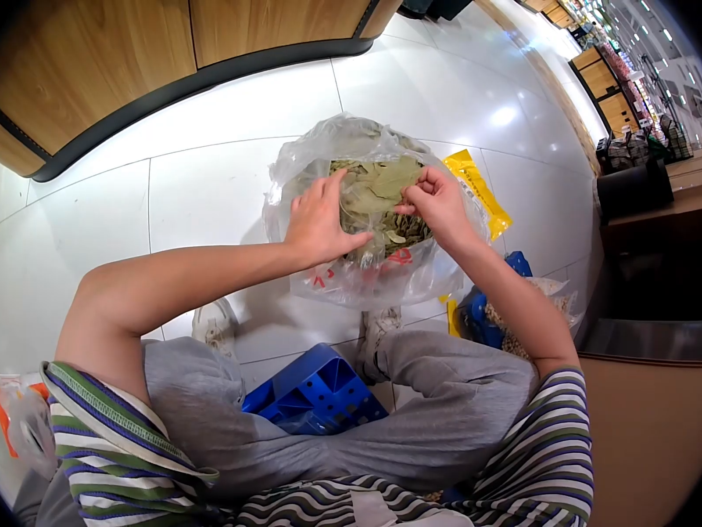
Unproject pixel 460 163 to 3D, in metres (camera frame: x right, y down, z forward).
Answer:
(0.388, -0.354, 0.850)

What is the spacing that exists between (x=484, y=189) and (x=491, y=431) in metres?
0.835

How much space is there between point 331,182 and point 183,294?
24.3cm

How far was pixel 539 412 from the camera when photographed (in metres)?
0.223

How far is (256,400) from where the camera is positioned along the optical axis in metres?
0.591

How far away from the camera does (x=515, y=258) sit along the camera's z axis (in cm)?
84.9

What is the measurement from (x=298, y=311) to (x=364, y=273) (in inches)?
8.76

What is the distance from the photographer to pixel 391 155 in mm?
462

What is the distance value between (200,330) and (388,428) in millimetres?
446

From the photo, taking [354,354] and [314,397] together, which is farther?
[354,354]

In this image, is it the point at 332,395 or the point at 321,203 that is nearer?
the point at 321,203

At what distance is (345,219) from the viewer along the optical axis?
411 millimetres

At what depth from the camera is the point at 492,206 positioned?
2.865ft

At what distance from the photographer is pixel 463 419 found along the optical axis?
0.972 feet

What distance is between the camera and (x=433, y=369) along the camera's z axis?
1.363 ft

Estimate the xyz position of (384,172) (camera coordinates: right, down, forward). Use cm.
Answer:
(4.6, -12.6, 35.6)

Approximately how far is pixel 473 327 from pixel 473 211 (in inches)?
14.89

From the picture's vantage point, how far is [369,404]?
57.4cm

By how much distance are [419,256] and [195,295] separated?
500 millimetres

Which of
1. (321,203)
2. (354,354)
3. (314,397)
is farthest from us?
(354,354)

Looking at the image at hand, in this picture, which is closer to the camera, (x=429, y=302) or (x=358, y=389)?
(x=358, y=389)

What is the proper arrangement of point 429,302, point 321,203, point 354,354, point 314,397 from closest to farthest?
point 321,203, point 314,397, point 354,354, point 429,302

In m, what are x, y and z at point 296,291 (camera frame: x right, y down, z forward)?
(-0.102, 0.053, 0.497)
